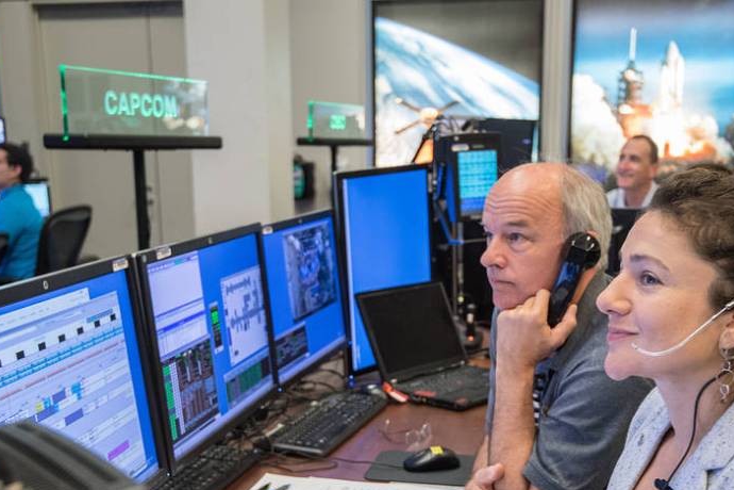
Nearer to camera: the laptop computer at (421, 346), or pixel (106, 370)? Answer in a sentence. The laptop computer at (421, 346) and pixel (106, 370) differ in depth, and the closer of them is pixel (106, 370).
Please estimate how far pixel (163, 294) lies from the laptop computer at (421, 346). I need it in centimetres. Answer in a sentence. Measured in 3D, the distance from pixel (163, 294) to the laptop computer at (421, 346) is 96.0 centimetres.
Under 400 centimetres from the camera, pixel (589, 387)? yes
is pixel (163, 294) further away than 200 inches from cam no
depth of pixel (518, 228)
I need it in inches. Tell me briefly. Pixel (518, 228) is at a depth of 87.5 inches.
